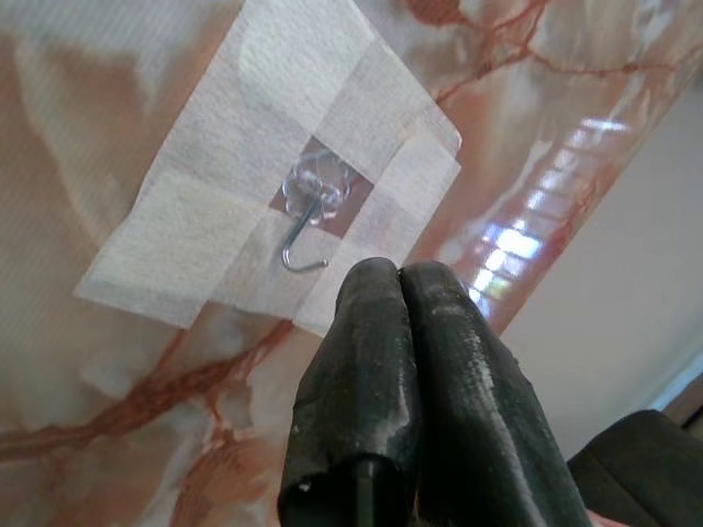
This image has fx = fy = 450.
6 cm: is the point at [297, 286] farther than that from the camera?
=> yes
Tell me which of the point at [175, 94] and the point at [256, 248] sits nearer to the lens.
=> the point at [175, 94]
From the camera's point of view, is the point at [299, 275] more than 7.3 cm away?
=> yes
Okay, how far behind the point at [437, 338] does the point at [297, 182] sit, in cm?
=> 6.1 cm
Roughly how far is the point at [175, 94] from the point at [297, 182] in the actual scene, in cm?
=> 4.0 cm
